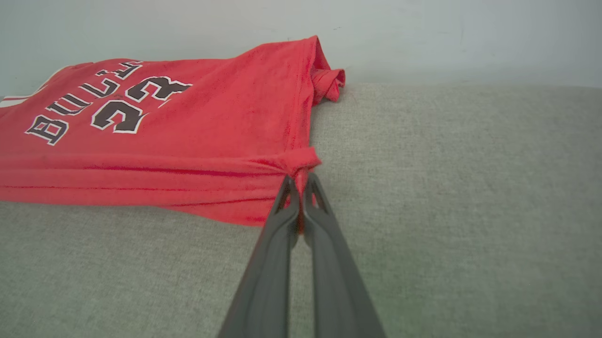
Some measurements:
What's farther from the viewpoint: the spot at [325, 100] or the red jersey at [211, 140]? spot at [325, 100]
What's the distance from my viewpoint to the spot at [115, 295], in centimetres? 13.9
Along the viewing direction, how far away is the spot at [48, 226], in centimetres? 17.2
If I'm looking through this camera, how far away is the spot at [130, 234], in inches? 6.4
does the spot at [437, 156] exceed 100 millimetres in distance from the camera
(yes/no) Yes.
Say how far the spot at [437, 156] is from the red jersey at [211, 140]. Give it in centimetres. 17.7
